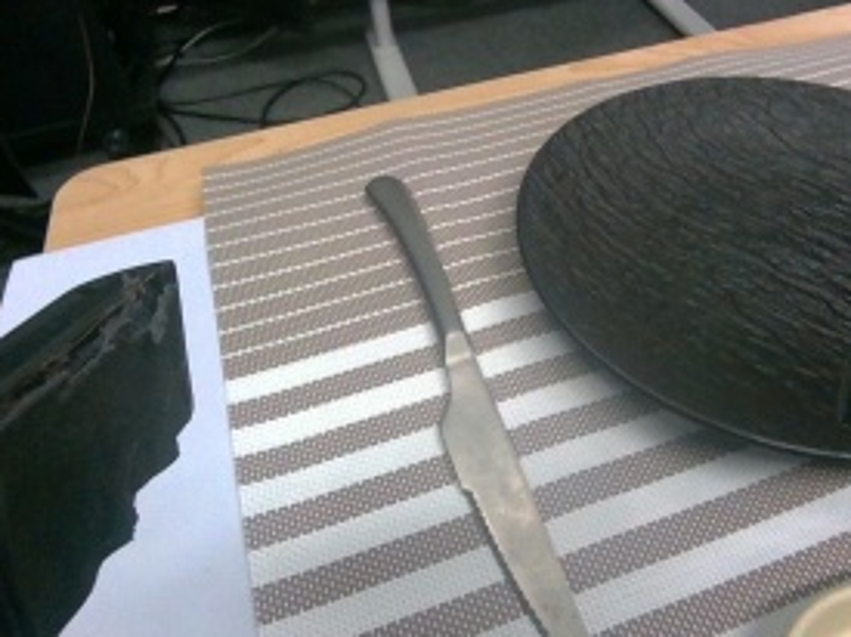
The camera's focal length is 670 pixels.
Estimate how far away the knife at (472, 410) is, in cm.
23.1
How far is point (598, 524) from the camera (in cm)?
20.3
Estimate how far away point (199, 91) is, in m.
1.62
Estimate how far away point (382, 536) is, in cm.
20.5
